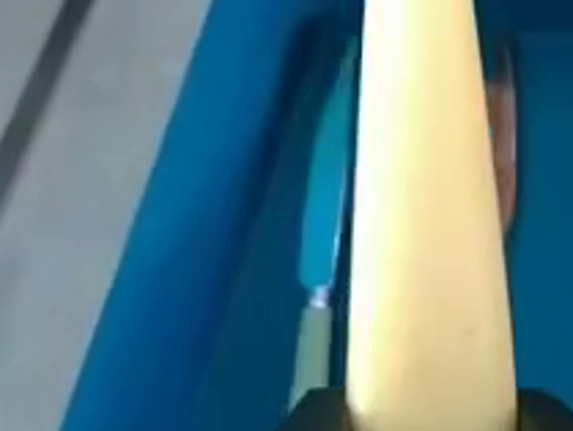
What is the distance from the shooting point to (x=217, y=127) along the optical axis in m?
0.35

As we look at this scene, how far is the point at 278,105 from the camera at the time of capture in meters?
0.38

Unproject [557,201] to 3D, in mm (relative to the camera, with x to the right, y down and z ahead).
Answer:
(100, -5, 322)

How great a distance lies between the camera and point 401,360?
0.10 m

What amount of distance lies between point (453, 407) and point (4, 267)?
1626 mm

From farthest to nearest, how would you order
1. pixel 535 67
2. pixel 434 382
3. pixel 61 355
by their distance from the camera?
pixel 61 355
pixel 535 67
pixel 434 382

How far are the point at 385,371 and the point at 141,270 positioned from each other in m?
0.24

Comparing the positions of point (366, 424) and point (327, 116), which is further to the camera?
point (327, 116)

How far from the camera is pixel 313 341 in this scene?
34.1 centimetres

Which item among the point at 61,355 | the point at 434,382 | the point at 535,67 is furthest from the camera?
the point at 61,355

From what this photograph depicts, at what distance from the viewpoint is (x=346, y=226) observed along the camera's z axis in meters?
0.36

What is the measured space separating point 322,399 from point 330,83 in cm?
28.9

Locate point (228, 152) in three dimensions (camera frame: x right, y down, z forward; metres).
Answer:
(-0.022, -0.025, 0.360)

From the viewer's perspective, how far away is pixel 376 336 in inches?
3.92

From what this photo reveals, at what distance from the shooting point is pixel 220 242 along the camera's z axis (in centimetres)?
36.4

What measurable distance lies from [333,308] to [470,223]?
0.801 feet

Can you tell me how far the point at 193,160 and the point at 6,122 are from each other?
1.49m

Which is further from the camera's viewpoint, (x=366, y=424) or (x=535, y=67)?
(x=535, y=67)

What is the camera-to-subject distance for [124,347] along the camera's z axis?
332mm

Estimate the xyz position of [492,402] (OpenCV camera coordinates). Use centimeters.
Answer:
(2.3, 2.1, 9.5)

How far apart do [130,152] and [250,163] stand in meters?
1.24

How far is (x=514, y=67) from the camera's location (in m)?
0.35

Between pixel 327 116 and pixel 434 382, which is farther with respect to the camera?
pixel 327 116
